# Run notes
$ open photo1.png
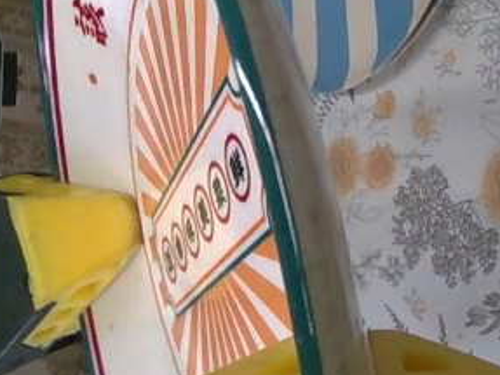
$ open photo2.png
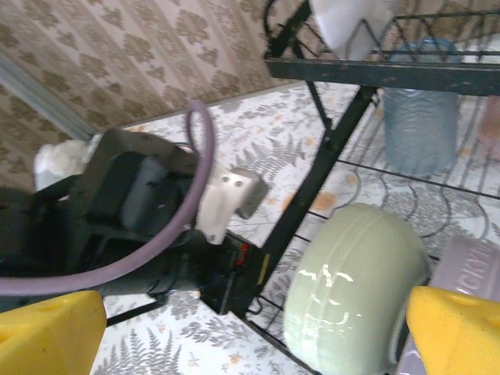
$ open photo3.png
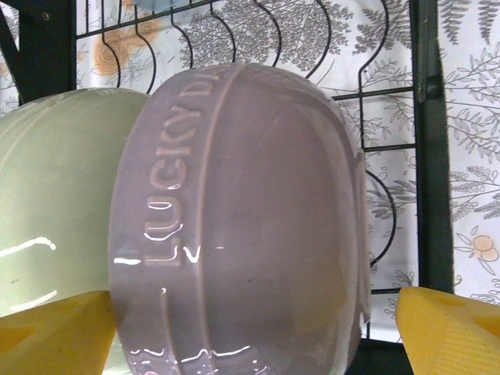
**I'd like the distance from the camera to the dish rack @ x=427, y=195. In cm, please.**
20.6 centimeters

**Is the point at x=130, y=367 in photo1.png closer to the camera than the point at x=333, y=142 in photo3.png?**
No

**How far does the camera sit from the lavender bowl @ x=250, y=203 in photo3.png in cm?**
7.4 centimeters

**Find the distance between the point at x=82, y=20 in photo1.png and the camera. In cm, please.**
19.9 centimeters

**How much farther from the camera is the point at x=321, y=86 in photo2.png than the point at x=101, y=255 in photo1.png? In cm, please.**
36.1 centimeters

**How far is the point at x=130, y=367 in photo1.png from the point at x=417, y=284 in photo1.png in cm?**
21.1 centimeters

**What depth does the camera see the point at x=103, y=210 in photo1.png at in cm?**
21.5 centimeters

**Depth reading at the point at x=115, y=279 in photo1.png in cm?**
22.8 centimeters

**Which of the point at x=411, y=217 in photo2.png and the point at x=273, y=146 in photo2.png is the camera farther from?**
The point at x=273, y=146 in photo2.png

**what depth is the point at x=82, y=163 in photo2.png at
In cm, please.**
66.3 centimeters

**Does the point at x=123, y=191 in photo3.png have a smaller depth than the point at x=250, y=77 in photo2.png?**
Yes

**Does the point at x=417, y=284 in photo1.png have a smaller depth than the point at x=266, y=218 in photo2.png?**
Yes

